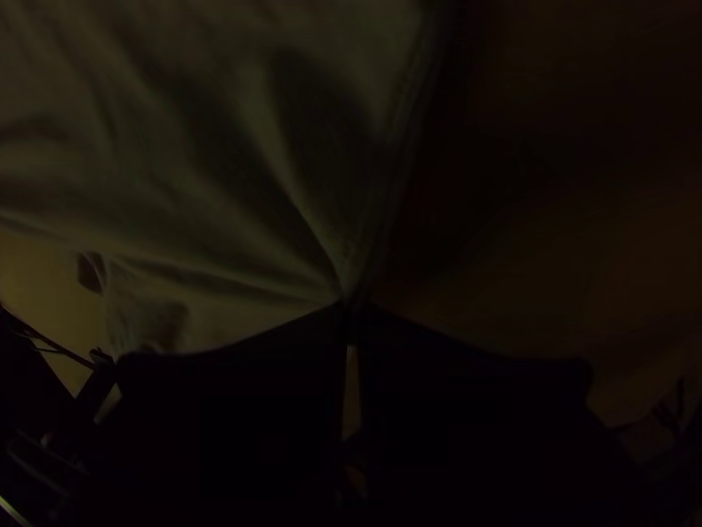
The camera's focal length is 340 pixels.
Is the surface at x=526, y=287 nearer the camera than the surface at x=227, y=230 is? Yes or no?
no
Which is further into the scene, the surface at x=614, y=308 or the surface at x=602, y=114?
the surface at x=614, y=308
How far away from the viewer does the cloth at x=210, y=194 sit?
12.0 centimetres
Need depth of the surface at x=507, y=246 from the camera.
14.5 centimetres
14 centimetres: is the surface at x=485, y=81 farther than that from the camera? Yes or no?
no
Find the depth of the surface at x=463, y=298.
16.5 centimetres
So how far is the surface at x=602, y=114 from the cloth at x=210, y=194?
16.7 centimetres
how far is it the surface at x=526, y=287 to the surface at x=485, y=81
10.5 centimetres
